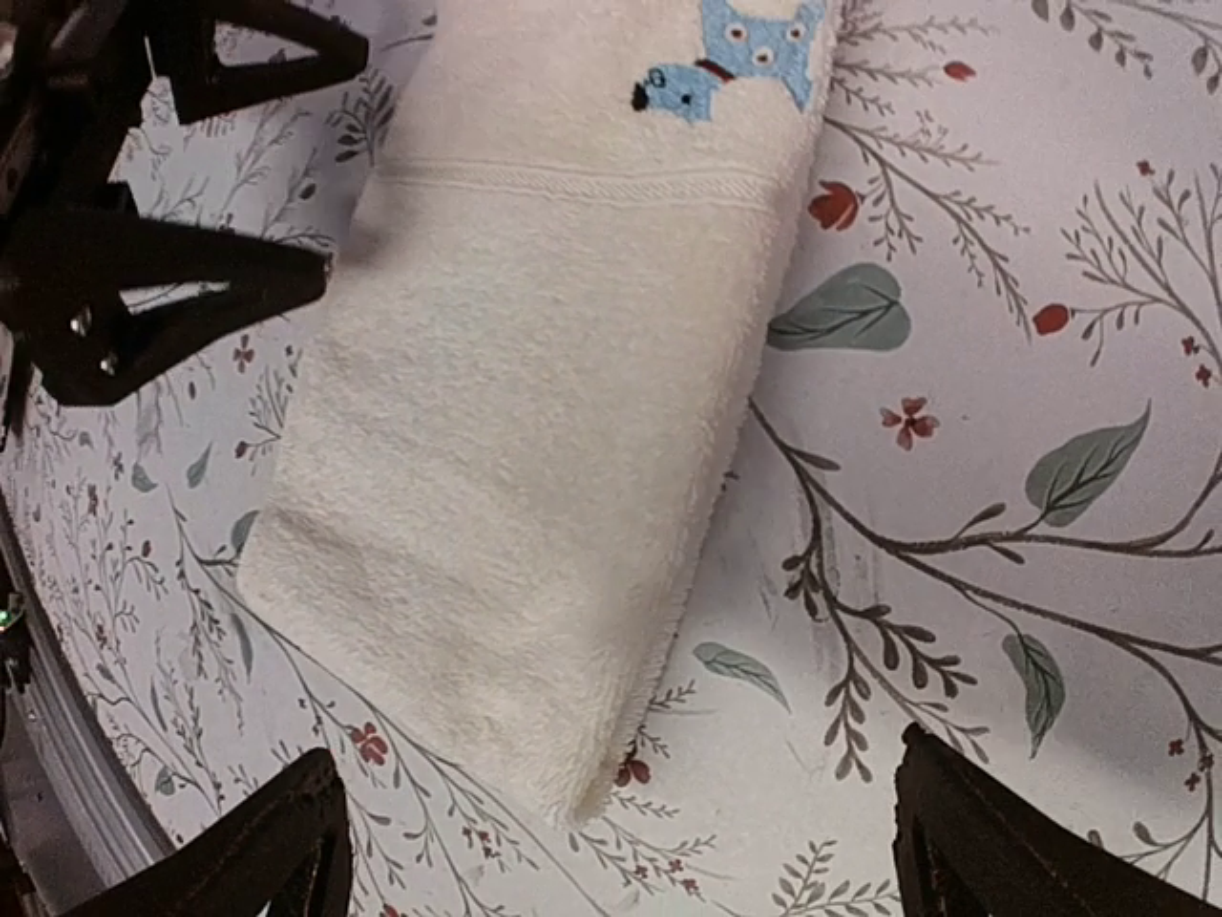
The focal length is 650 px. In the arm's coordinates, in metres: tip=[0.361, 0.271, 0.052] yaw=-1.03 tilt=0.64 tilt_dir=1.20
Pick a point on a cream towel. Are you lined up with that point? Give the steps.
Cream towel: pixel (527, 371)
Going straight down, the gripper lands at: (712, 696)
Error right in the picture: about -0.037 m
Error up in the picture: about 0.074 m
Picture right, in the arm's axes = (cos(yaw), sin(yaw)) = (cos(-1.03), sin(-1.03)) = (0.515, -0.857)
Picture up, in the arm's axes = (-sin(yaw), cos(yaw)) = (0.857, 0.515)
Move = error right * picture right + error up * picture up = -0.037 * (0.515, -0.857) + 0.074 * (0.857, 0.515) = (0.044, 0.070) m
New position = tip + move = (0.361, 0.271) + (0.044, 0.070) = (0.405, 0.341) m
Length of the move = sqrt(0.044^2 + 0.070^2) = 0.083 m
Lined up (within 0.02 m)? 0.083 >= 0.02, so no
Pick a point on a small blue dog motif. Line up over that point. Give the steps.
Small blue dog motif: pixel (745, 46)
Going straight down, the gripper lands at: (712, 696)
Error right in the picture: about 0.019 m
Error up in the picture: about 0.144 m
Picture right, in the arm's axes = (cos(yaw), sin(yaw)) = (cos(-1.03), sin(-1.03)) = (0.515, -0.857)
Picture up, in the arm's axes = (-sin(yaw), cos(yaw)) = (0.857, 0.515)
Move = error right * picture right + error up * picture up = 0.019 * (0.515, -0.857) + 0.144 * (0.857, 0.515) = (0.133, 0.058) m
New position = tip + move = (0.361, 0.271) + (0.133, 0.058) = (0.494, 0.329) m
Length of the move = sqrt(0.133^2 + 0.058^2) = 0.145 m
Lined up to begin with (within 0.02 m)? 0.145 >= 0.02, so no
